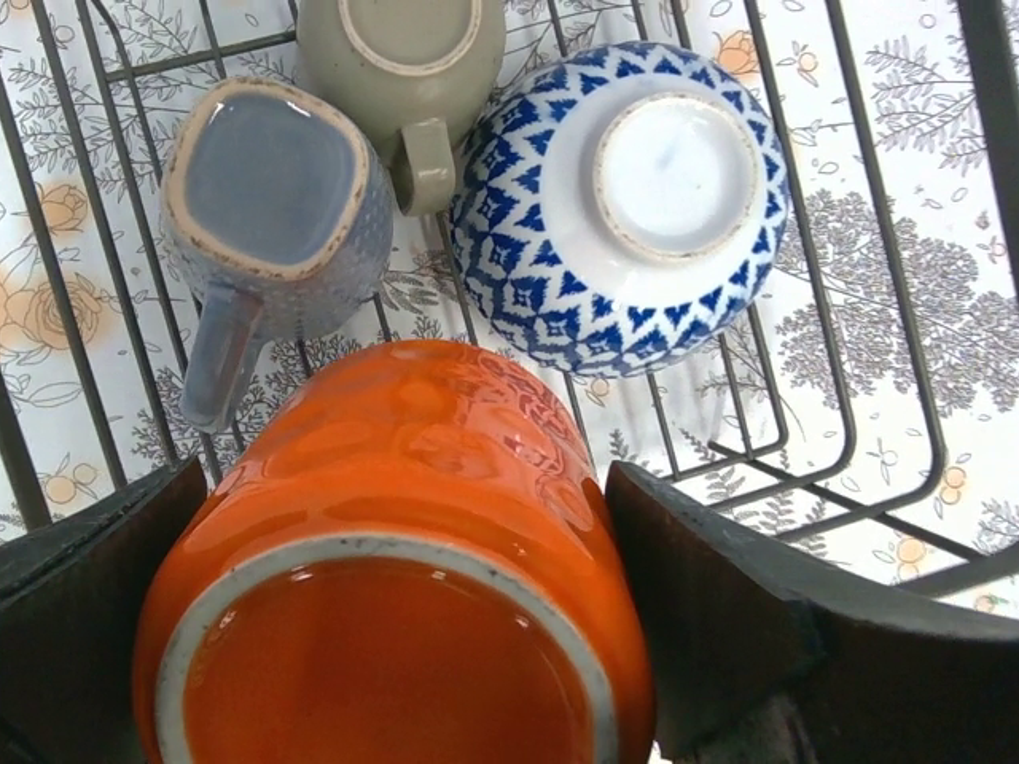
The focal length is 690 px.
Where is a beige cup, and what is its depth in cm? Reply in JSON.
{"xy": [402, 56], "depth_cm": 19.2}
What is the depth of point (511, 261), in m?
0.213
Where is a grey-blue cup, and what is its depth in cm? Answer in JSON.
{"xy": [276, 187], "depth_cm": 15.0}
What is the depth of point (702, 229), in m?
0.196
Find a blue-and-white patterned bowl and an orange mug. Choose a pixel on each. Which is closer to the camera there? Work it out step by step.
Blue-and-white patterned bowl: at (621, 199), depth ~ 19.4 cm
Orange mug: at (387, 621), depth ~ 9.1 cm
Comparison: 9.1 < 19.4
Answer: orange mug
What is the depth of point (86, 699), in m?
0.093
